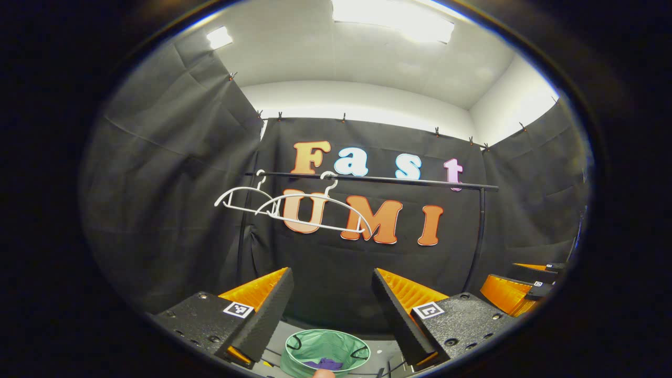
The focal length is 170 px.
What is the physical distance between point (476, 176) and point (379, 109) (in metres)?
1.593

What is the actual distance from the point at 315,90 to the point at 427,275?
284.4cm

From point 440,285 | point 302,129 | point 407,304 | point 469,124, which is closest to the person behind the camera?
point 407,304

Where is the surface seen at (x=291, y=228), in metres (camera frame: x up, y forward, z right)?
(-0.264, 1.029, -0.287)

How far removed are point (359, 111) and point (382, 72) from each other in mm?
803

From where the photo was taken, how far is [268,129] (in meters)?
1.281

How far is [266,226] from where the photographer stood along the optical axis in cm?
104.8

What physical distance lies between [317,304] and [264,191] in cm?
96.9

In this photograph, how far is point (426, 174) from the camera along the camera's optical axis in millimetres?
1010

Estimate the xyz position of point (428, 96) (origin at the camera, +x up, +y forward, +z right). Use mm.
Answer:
(1636, 1856, 1391)

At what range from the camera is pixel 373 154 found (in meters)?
1.086

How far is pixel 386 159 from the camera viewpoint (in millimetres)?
1060

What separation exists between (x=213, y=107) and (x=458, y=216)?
163.5 cm

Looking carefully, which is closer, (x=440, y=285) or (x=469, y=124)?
(x=440, y=285)

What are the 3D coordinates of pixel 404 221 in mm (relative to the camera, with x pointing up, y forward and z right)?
(-202, 941, 414)

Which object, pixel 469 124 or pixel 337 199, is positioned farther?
pixel 469 124

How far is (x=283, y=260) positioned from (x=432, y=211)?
1.032 m

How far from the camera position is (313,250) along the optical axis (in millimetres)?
988

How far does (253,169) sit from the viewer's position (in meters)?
1.169

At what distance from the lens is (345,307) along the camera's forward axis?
860 mm

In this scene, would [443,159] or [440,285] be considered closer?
[440,285]

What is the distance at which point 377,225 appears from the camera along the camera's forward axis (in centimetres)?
95.5

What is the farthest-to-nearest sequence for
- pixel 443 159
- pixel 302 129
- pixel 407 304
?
pixel 302 129 > pixel 443 159 > pixel 407 304
